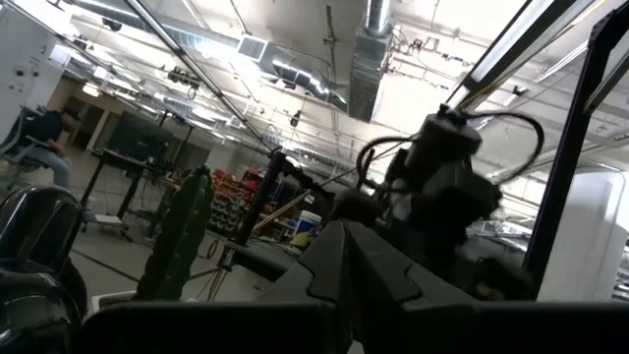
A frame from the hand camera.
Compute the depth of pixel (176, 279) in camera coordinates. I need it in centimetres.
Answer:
45.9 centimetres.
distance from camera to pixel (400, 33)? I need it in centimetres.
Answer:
272.0 centimetres.
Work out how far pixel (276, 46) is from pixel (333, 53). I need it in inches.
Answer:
25.5 inches.
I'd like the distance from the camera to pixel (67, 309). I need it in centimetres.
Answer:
22.7 centimetres.
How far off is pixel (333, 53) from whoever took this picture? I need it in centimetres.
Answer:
324.6 centimetres.
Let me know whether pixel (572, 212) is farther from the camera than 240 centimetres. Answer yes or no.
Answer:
Yes.
